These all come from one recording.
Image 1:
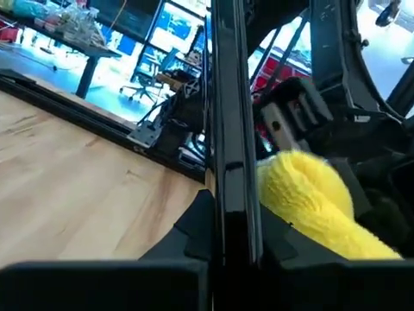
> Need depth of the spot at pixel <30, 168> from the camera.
About 37.1 centimetres.
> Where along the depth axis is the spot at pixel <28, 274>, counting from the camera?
About 3.4 centimetres.
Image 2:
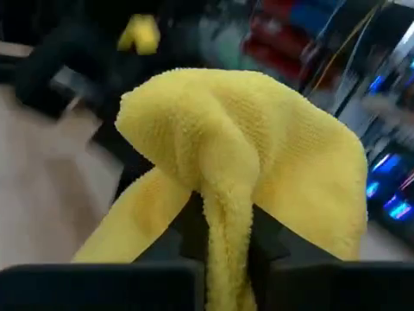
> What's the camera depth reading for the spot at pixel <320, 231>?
About 9.3 centimetres.
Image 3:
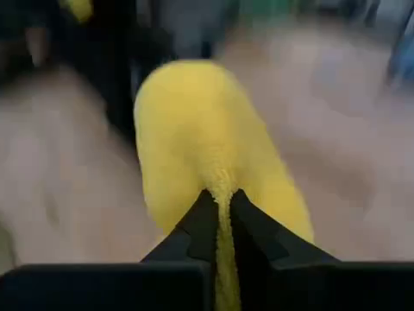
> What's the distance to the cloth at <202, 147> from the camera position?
About 11.4 centimetres.
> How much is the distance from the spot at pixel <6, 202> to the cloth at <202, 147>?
About 28.3 centimetres.
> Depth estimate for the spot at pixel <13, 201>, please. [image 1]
About 30.2 centimetres.
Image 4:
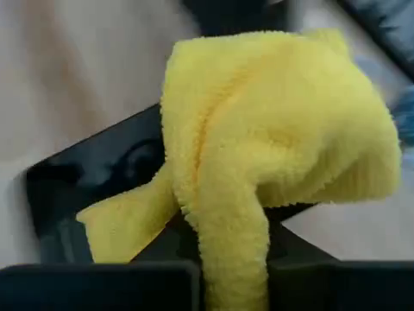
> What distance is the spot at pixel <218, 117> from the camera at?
About 7.8 centimetres.
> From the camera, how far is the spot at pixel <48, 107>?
About 16.0 centimetres.
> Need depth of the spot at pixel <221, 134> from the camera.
About 7.5 centimetres.
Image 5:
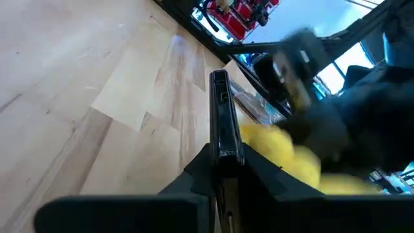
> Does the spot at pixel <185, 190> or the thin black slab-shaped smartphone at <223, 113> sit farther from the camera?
The thin black slab-shaped smartphone at <223, 113>.
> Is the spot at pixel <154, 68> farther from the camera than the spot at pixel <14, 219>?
Yes.
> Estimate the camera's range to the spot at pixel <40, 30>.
About 17.6 centimetres.
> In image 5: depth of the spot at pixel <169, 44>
About 34.9 centimetres.
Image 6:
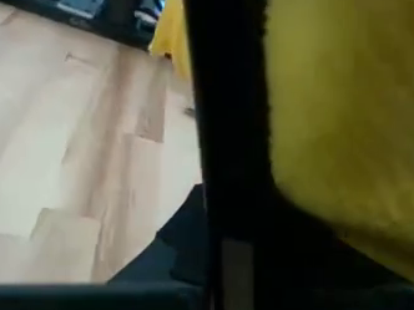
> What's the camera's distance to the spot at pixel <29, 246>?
About 27.0 centimetres.
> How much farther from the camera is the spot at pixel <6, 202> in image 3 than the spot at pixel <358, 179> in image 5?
15.0 centimetres.
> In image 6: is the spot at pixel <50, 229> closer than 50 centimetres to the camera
Yes.
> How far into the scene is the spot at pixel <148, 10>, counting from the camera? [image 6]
About 59.7 centimetres.
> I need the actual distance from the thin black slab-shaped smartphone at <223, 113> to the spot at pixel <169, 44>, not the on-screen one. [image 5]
About 29.1 centimetres.
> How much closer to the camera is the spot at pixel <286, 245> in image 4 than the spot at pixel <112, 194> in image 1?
34.3 centimetres.
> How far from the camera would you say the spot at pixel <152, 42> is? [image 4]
About 22.1 centimetres.
